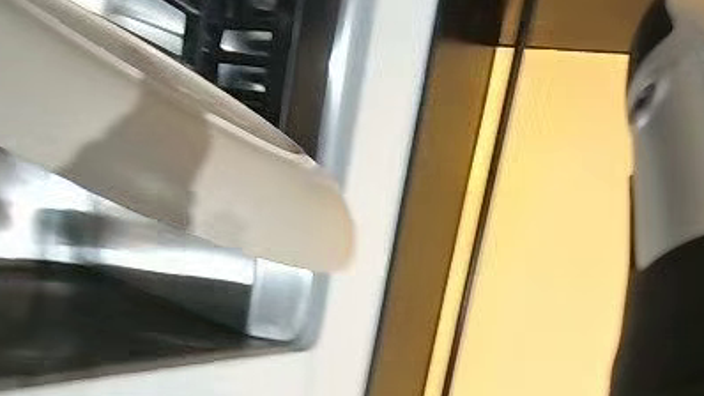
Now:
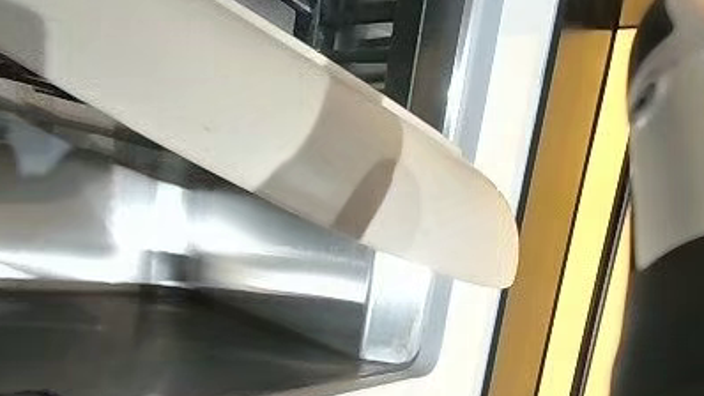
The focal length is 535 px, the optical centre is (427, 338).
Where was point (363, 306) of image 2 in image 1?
[249, 288]
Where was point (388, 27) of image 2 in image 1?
[268, 32]
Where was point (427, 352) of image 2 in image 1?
[310, 331]
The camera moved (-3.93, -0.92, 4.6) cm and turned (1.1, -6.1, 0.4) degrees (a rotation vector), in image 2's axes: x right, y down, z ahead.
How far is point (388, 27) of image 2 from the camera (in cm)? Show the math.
In image 1: (268, 32)
Lens distortion: small
With the camera's turn undone = (268, 32) rotated by (-1.1, 6.1, -0.4) degrees = (328, 54)
Parallax in x = 328 - 388 = -60 px
Pixels from centre = 328 - 427 = -99 px
Depth = (focal length * move right - pixels from centre * move ahead) / parallax = (535 * (-3.93) - (-99) * 4.6) / (-60) = (-2102.55 - (-455.4)) / (-60) = -1647.15 / (-60) = 27.5 cm
